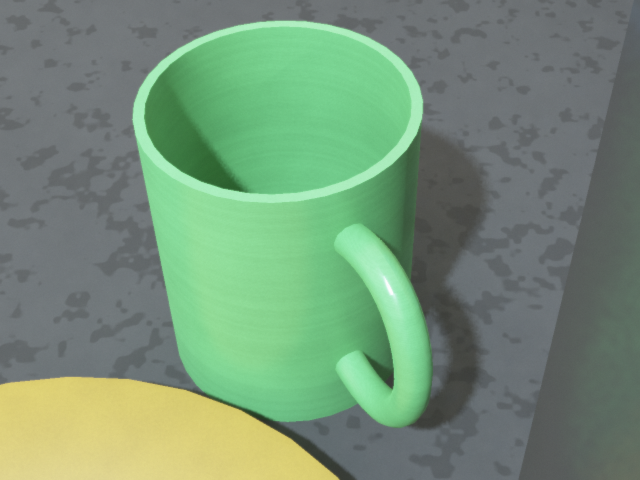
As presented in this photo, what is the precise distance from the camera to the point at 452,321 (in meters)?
0.336

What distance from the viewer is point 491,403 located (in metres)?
0.312

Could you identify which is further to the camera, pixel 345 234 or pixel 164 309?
pixel 164 309

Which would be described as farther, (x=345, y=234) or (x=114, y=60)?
(x=114, y=60)

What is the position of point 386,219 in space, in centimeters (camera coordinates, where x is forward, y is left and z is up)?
(26.3, -1.8, 0.5)

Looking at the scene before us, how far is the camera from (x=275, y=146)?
0.326 metres

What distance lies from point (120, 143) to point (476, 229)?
0.488 ft

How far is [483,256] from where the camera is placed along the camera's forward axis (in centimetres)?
35.6

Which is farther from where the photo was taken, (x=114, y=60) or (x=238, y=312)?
(x=114, y=60)

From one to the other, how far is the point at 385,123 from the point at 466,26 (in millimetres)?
178

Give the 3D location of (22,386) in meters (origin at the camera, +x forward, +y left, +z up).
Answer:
(0.303, 0.091, -0.045)

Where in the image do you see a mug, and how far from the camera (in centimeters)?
(290, 253), 25.4 centimeters

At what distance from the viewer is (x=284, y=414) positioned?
0.306 meters

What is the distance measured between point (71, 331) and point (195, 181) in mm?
114

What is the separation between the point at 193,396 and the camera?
0.299 m

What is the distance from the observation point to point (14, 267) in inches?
14.06

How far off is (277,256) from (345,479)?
8.0 cm

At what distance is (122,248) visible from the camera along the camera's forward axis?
0.363 metres
